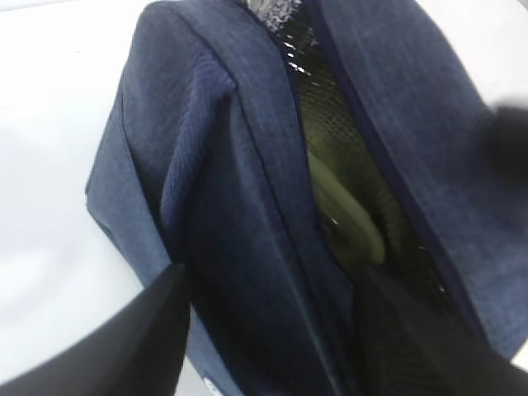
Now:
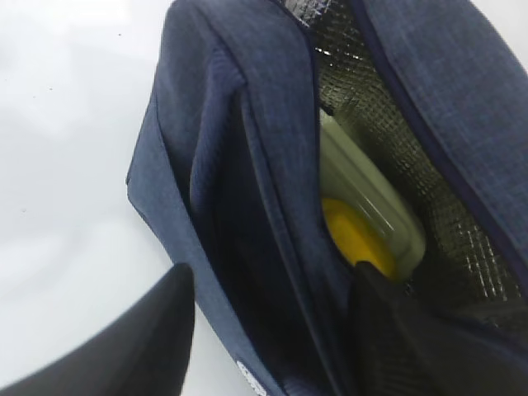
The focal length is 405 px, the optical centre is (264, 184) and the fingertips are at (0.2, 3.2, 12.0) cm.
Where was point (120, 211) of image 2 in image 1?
[80, 227]
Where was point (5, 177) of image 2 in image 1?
out of view
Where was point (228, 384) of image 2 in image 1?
out of view
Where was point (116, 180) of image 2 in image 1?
[76, 195]
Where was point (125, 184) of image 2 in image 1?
[84, 194]
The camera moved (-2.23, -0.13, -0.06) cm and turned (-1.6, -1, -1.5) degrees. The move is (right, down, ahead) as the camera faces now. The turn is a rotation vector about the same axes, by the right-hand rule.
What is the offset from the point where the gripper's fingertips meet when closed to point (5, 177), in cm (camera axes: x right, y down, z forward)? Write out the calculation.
Same point in image 1: out of view, so can't triangulate
Depth ≈ 23.3 cm
Right of the camera ≈ -14.7 cm
Down from the camera ≈ -0.4 cm
From the fingertips = (right, down, depth) − fingertips = (-14.7, -0.4, 23.3) − (0.2, 3.2, 12.0) = (-14.9, -3.6, 11.3) cm
Is that point where the fingertips would close? no
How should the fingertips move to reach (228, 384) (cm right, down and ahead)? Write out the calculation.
Same point in image 1: out of view, so can't triangulate
Depth ≈ 21.3 cm
Right of the camera = (x − centre x) × depth / focal length = (228 − 264) × 21.3 / 405 = -1.9 cm
Down from the camera = (y − centre y) × depth / focal length = (384 − 184) × 21.3 / 405 = 10.5 cm
From the fingertips = (right, down, depth) − fingertips = (-1.9, 10.5, 21.3) − (0.2, 3.2, 12.0) = (-2.1, 7.3, 9.3) cm
Is that point where the fingertips would close? no
